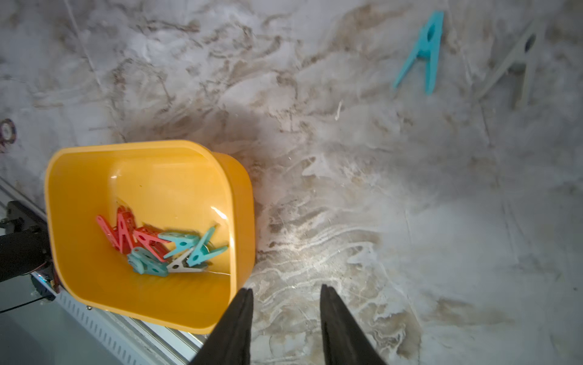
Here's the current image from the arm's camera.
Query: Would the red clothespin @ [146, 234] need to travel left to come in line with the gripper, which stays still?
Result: No
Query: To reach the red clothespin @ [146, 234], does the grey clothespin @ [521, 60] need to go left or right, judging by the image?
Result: Left
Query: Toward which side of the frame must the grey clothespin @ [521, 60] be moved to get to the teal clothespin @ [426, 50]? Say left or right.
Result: Left
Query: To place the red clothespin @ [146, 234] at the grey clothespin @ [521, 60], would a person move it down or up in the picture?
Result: Up
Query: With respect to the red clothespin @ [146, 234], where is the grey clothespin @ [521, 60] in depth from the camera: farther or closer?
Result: Closer
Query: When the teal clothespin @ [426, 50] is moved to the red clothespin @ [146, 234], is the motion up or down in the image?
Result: Down
